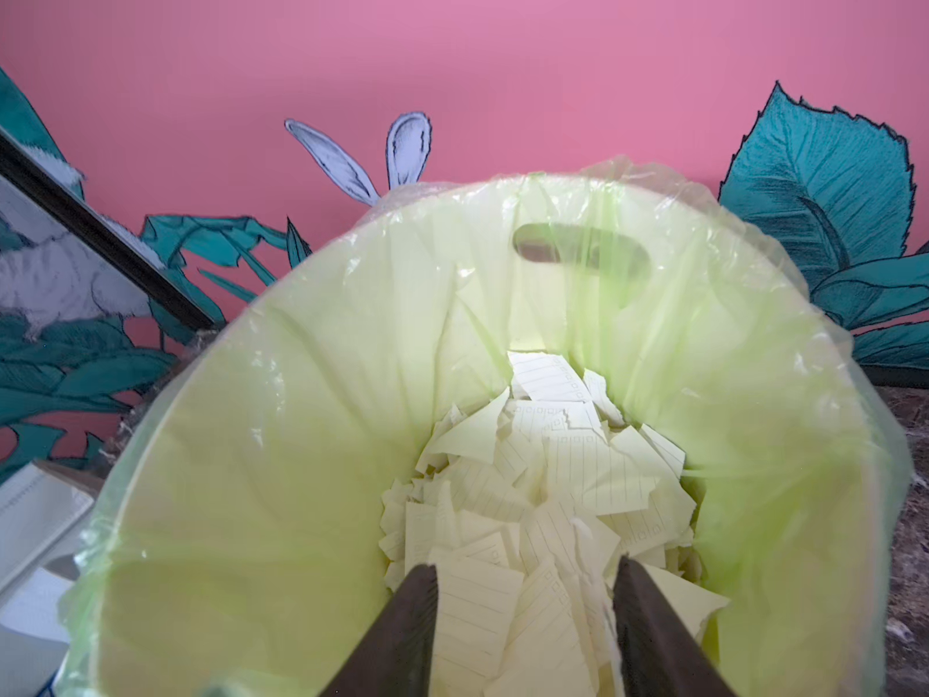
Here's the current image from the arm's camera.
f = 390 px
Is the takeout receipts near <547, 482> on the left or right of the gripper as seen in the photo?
right
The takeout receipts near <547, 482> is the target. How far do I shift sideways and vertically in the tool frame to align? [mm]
19 mm to the right; 120 mm down
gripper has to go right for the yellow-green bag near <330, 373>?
no
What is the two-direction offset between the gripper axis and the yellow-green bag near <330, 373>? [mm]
119 mm to the left; 28 mm down
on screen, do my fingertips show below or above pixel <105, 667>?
above
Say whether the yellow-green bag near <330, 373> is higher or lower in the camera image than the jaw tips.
higher
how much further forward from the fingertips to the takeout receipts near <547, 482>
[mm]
159 mm
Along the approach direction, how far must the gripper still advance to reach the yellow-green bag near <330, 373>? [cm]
14.7 cm
